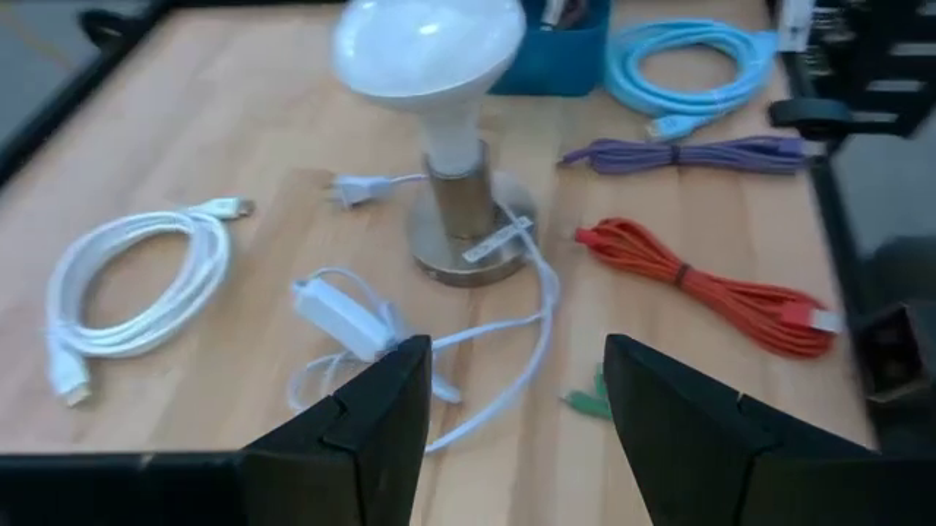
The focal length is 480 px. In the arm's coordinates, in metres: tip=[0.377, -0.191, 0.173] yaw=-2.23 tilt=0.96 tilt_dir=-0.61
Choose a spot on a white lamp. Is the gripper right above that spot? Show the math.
White lamp: pixel (438, 88)
Going straight down, the gripper lands at: (515, 490)
Error right in the picture ≈ -0.027 m
Error up in the picture ≈ 0.134 m
Picture right, in the arm's axes = (cos(yaw), sin(yaw)) = (cos(-2.23), sin(-2.23)) = (-0.612, -0.790)
Picture up, in the arm's axes = (-sin(yaw), cos(yaw)) = (0.790, -0.612)
Move = error right * picture right + error up * picture up = -0.027 * (-0.612, -0.790) + 0.134 * (0.790, -0.612) = (0.122, -0.061) m
Goal = tip + move = (0.377, -0.191) + (0.122, -0.061) = (0.499, -0.252) m
Distance to move = sqrt(0.122^2 + (-0.061)^2) = 0.136 m
Lined up (within 0.02 m)? 0.136 >= 0.02, so no
